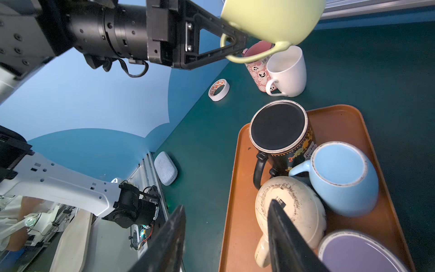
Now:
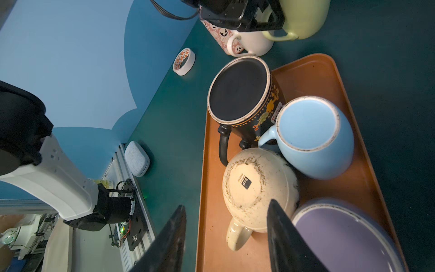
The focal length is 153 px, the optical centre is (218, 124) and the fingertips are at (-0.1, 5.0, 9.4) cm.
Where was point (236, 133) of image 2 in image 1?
[270, 161]
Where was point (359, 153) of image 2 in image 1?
[384, 198]
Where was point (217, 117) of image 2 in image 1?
[258, 144]
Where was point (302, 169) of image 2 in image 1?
[330, 203]
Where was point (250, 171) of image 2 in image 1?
[285, 195]
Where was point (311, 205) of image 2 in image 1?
[340, 231]
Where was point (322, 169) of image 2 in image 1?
[350, 205]
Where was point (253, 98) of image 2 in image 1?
[292, 135]
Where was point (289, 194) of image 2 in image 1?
[319, 221]
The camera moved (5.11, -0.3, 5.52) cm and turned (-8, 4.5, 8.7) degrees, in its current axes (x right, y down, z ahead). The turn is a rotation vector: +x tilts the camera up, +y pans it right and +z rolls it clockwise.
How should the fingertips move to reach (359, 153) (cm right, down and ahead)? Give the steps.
Same point in image 1: (384, 198)
Lens distortion: small
With the camera's turn undone = (384, 198) rotated by (8, -4.5, -8.7) degrees = (360, 147)
Parallax in y = 147 − 153 = -6 px, too small to triangulate
Depth by eye ≈ 19.8 cm
Right of the camera ≈ 18.3 cm
Down from the camera ≈ 3.6 cm
Offset = (right, down, depth) − fingertips = (18.3, 3.6, 19.8) − (-0.1, 5.0, 9.4) = (18.4, -1.4, 10.4) cm
Between the fingers? no
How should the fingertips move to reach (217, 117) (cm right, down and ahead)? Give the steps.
Same point in image 1: (258, 144)
Lens distortion: small
With the camera's turn undone = (258, 144) rotated by (8, -4.5, -8.7) degrees = (246, 117)
Parallax in x = 246 − 217 = 29 px
Pixels from centre = 246 − 218 = 28 px
Depth = (focal length × move right − pixels from centre × move ahead) ÷ parallax = (153 × 5.11 − 28 × 5.52) ÷ 29 = (781.83 − 154.56) ÷ 29 = 627.27 ÷ 29 = 21.6 cm
Right of the camera = (x − centre x) × depth ÷ focal length = (217 − 218) × 21.6 ÷ 153 = -0.1 cm
Down from the camera = (y − centre y) × depth ÷ focal length = (117 − 124) × 21.6 ÷ 153 = -1.0 cm
Offset = (right, down, depth) − fingertips = (-0.1, -1.0, 21.6) − (-0.1, 5.0, 9.4) = (0.0, -6.0, 12.2) cm
Between the fingers? no
